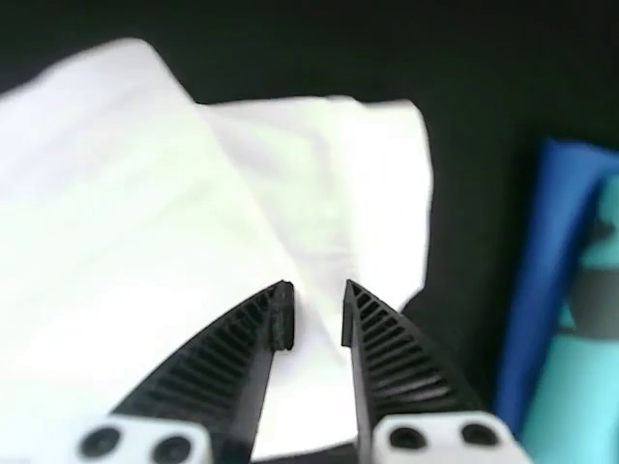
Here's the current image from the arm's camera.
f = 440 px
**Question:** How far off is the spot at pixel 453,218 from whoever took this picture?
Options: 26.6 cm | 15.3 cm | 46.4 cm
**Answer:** 15.3 cm

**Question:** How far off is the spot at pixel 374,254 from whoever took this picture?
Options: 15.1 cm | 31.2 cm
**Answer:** 15.1 cm

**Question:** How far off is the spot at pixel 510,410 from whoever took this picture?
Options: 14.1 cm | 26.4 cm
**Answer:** 14.1 cm

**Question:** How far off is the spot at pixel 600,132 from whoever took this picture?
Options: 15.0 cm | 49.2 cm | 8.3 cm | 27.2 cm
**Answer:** 15.0 cm

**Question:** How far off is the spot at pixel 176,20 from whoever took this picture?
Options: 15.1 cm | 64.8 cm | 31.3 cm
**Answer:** 15.1 cm

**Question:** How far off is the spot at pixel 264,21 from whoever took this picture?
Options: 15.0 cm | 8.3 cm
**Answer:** 15.0 cm

